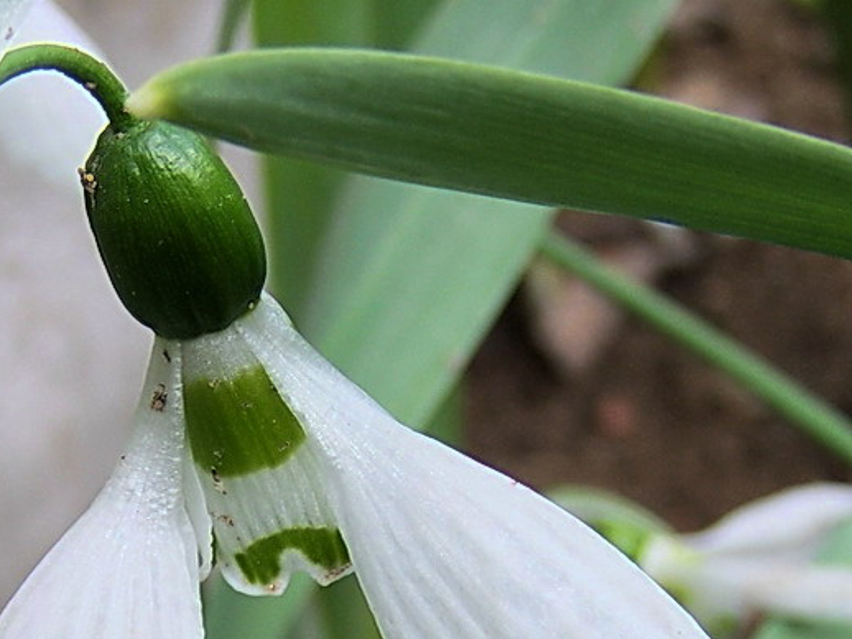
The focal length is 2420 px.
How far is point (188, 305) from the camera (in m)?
0.090
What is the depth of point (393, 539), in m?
0.089
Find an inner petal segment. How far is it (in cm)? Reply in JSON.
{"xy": [255, 470], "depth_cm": 9.4}
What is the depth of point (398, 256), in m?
0.149
